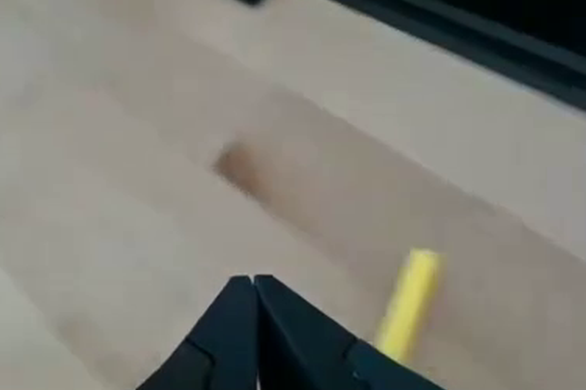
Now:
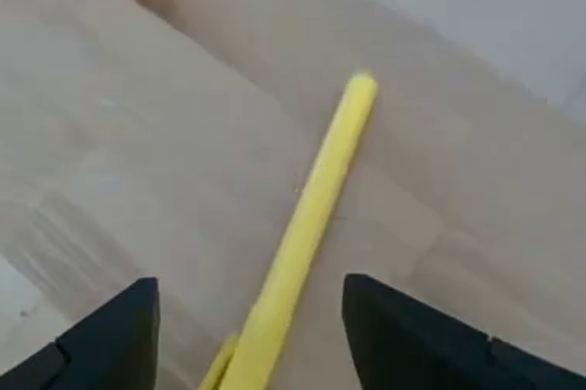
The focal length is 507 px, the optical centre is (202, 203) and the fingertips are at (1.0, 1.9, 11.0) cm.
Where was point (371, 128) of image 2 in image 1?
[435, 301]
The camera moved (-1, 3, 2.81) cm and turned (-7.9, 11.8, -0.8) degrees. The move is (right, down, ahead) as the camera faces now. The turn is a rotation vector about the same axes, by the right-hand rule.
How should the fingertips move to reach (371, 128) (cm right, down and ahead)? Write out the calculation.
Match in image 1: (435, 301)
Lens distortion: small
With the camera's turn undone = (435, 301) rotated by (7.9, -11.8, 0.8) degrees = (314, 228)
Parallax in y = 228 - 128 = 100 px
Pixels from centre = 228 - 203 = 25 px
Depth = (focal length × move down - pixels from centre × move ahead) / parallax = (507 × 3 - 25 × 2.81) / 100 = (1521 - 70.25) / 100 = 1450.75 / 100 = 14.5 cm
Right of the camera = (x - centre x) × depth / focal length = (371 - 202) × 14.5 / 507 = 4.8 cm
Down from the camera = (y - centre y) × depth / focal length = (128 - 203) × 14.5 / 507 = -2.1 cm
From the fingertips = (right, down, depth) - fingertips = (4.8, -2.1, 14.5) - (1.0, 1.9, 11.0) = (3.8, -4.0, 3.5) cm
Between the fingers? no
